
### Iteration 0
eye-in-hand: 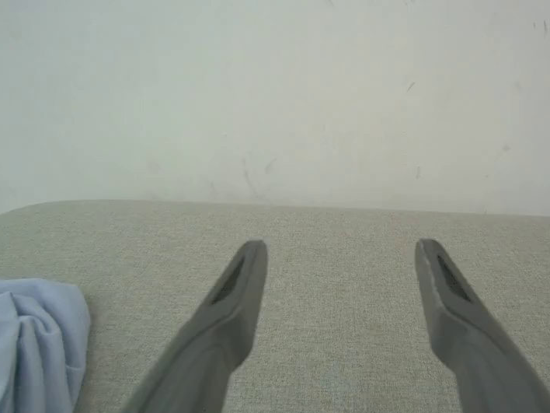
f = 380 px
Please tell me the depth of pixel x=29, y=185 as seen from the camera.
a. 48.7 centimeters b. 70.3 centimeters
b
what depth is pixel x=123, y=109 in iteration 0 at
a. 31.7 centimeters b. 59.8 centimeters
b

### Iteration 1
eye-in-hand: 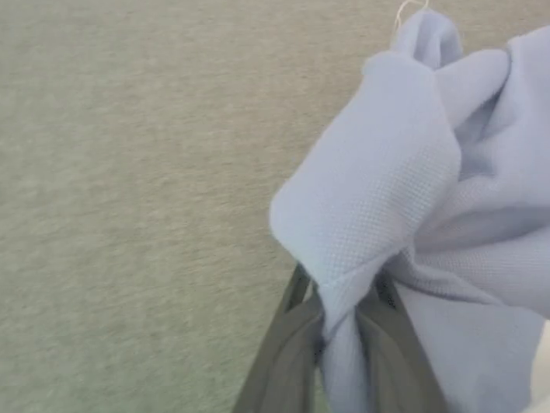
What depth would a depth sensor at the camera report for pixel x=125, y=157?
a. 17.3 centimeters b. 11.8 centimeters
a
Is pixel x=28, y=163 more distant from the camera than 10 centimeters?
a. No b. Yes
b
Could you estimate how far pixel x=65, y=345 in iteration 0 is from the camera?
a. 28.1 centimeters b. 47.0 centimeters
a
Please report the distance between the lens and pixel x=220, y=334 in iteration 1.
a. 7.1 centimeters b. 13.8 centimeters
b
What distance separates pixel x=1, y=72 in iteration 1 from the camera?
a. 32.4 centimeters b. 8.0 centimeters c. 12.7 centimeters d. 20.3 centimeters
d
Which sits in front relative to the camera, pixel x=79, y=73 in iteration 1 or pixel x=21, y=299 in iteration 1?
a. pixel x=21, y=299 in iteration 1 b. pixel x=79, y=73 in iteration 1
a
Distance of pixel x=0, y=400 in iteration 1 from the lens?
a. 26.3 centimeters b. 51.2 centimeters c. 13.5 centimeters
c
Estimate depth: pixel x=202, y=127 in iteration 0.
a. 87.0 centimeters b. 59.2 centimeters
b
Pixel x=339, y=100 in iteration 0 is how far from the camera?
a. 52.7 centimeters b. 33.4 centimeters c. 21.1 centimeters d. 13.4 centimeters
a
